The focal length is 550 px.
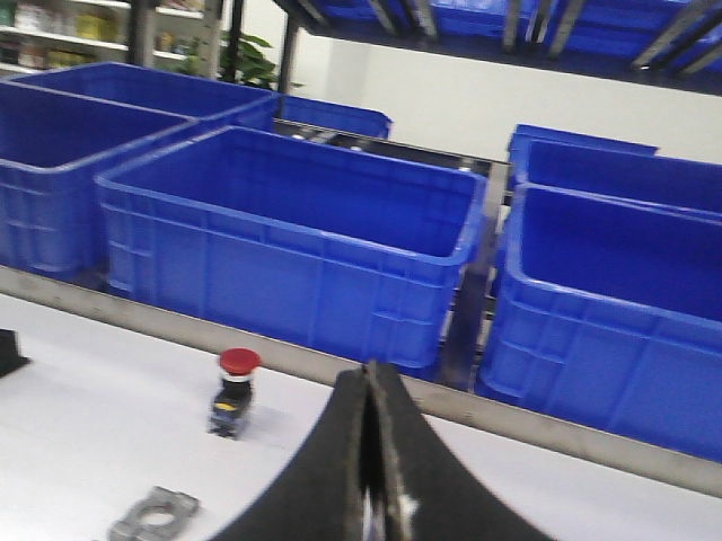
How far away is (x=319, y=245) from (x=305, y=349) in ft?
0.428

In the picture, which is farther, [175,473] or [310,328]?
[310,328]

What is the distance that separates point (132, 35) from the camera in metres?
1.404

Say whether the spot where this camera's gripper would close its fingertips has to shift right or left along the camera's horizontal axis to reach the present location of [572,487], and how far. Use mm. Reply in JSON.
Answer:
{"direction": "right", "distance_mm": 200}

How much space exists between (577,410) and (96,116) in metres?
0.856

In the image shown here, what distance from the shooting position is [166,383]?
586 millimetres

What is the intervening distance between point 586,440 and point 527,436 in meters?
0.057

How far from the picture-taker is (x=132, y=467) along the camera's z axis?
0.467m

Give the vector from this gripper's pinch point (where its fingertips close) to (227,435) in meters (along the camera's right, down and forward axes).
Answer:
(-0.124, 0.134, 0.403)

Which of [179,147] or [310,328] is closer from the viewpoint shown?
[310,328]

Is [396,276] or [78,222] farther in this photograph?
[78,222]

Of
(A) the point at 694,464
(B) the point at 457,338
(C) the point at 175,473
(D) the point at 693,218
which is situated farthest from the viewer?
(D) the point at 693,218

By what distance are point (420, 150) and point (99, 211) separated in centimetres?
94.0

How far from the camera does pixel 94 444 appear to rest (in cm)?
48.6

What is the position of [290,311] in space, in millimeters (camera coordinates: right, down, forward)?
(-75, 61, 624)

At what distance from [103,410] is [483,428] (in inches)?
15.10

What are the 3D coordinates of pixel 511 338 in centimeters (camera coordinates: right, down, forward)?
(15.7, 8.2, 56.6)

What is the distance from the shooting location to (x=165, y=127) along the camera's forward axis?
2.997 ft

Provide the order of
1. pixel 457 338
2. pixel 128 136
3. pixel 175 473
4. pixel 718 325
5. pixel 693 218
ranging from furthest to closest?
pixel 128 136 > pixel 693 218 > pixel 457 338 > pixel 718 325 > pixel 175 473

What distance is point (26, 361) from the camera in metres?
0.582

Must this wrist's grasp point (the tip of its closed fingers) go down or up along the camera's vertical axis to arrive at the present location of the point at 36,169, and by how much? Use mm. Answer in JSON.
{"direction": "up", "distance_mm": 133}

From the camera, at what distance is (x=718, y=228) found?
0.740 meters

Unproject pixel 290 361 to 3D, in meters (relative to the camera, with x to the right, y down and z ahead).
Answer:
(-0.077, 0.119, 0.637)

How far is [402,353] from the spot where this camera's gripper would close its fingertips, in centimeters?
49.7

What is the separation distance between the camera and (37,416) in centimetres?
50.9

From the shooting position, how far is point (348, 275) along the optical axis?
1.910ft

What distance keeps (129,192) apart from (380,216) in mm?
384
